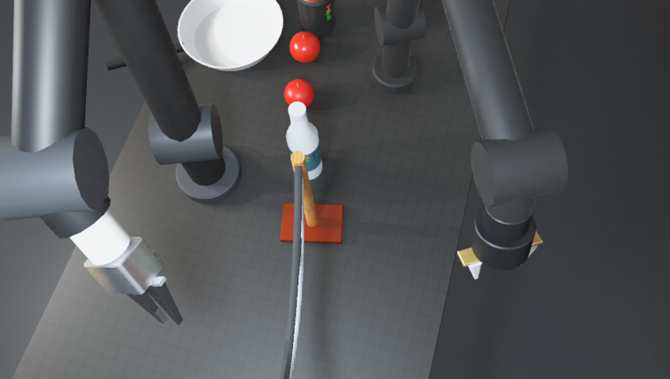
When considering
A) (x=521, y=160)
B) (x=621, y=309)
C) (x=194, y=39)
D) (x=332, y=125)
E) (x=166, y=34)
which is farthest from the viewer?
(x=621, y=309)

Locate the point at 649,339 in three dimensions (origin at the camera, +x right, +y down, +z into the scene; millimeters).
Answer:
(1008, 482, 1834)

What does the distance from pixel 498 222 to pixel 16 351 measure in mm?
1805

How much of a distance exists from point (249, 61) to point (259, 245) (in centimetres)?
43.9

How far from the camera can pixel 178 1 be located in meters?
2.465

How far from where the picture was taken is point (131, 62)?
82.4 centimetres

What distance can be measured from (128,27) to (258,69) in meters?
0.553

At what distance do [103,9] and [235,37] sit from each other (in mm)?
614

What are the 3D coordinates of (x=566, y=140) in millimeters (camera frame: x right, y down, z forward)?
(858, -180, 2126)

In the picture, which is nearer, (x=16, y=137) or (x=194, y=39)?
(x=16, y=137)

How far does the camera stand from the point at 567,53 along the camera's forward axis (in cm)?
227.9

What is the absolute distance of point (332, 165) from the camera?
1.200m

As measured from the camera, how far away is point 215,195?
1.146 metres

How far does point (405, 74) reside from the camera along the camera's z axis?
124.0 centimetres

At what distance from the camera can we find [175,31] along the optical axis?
7.873ft

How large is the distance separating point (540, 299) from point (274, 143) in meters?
1.152

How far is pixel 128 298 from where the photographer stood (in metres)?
1.105

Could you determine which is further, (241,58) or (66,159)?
(241,58)

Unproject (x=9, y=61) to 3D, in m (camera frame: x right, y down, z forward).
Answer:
(-1.351, -0.529, 2.373)

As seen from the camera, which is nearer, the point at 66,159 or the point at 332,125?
the point at 66,159

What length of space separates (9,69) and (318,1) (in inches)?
68.28

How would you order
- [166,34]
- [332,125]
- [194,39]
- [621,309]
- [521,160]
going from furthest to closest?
[621,309]
[194,39]
[332,125]
[166,34]
[521,160]

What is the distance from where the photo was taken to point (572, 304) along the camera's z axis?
1.888m
